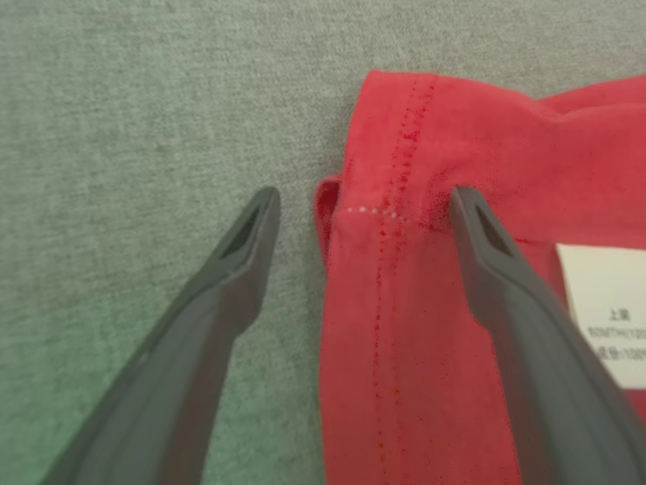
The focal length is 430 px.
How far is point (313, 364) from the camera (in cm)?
9.9
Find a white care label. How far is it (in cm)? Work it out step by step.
Position in the image: (611, 276)
Edge pixels: (607, 247), (634, 388)
Span in pixels = √((634 − 607)² + (388 − 247)²) = 144 px
Real span ≈ 3.2 cm
Depth = focal length × real span ÷ span in pixels = 430 × 3.2 ÷ 144 = 9.6 cm
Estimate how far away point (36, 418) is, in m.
0.08
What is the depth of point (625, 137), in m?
0.12
